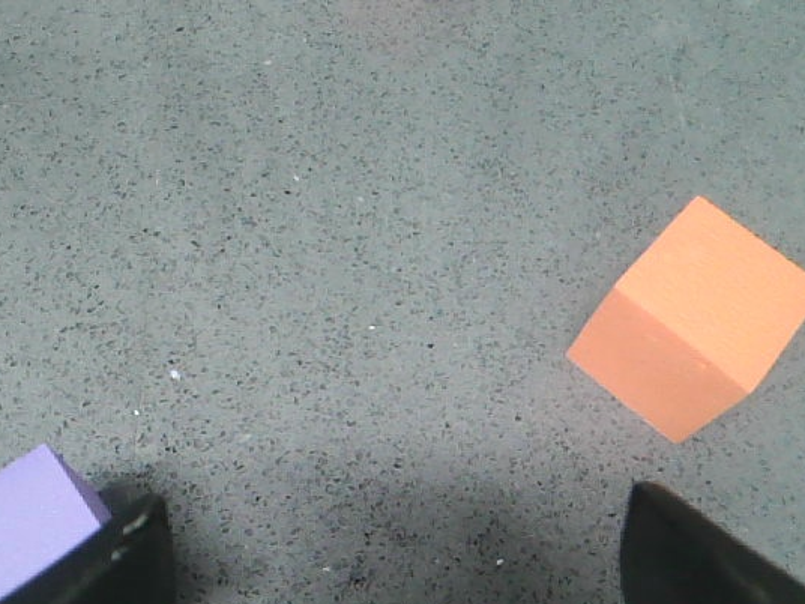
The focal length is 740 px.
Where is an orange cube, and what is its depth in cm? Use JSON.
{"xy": [693, 326], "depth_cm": 26.8}
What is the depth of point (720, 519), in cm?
30.2
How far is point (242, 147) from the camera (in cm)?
35.4
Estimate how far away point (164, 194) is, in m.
0.338
